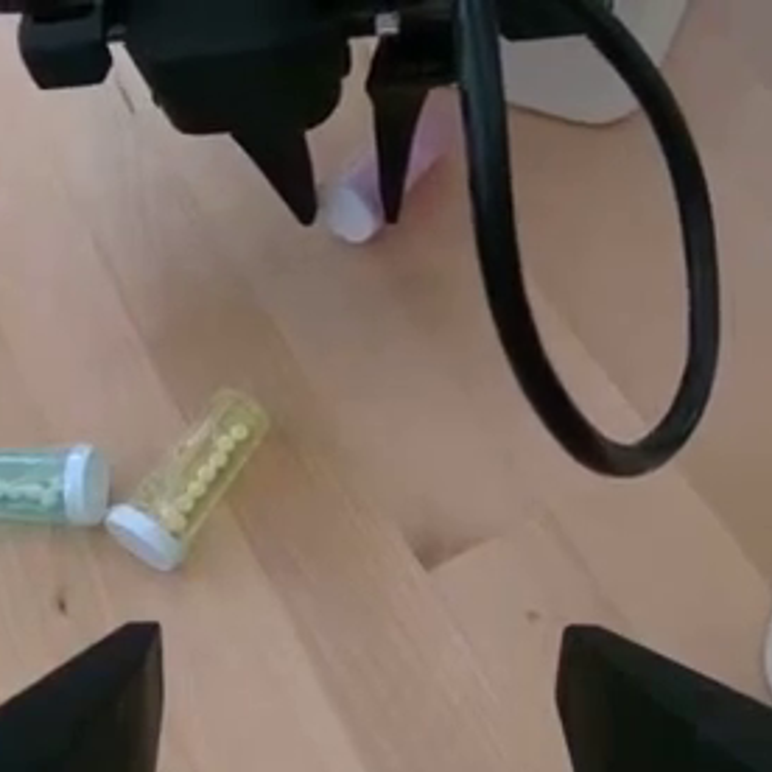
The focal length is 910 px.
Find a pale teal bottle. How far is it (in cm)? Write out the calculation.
Pixel: (4, 482)
Edges: (11, 448), (11, 521)
Size in pixels = 521 - 448 = 73 px
True size ≈ 2.4 cm
Depth = focal length × true size / size in pixels = 910 × 2.4 / 73 = 29.9 cm
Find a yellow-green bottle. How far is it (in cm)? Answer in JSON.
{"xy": [197, 468], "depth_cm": 30.4}
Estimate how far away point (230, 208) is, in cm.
36.9
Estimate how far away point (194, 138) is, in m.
0.385
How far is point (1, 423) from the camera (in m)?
0.333
